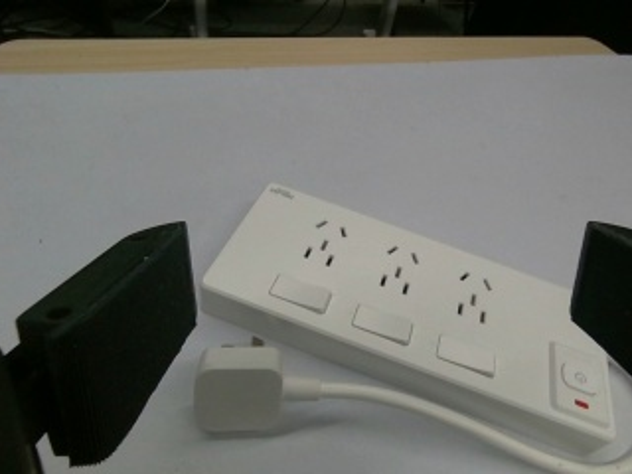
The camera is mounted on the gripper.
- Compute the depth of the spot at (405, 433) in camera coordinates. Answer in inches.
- 8.0 inches
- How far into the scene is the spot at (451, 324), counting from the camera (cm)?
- 21.8 centimeters
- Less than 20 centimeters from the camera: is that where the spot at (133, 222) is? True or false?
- False
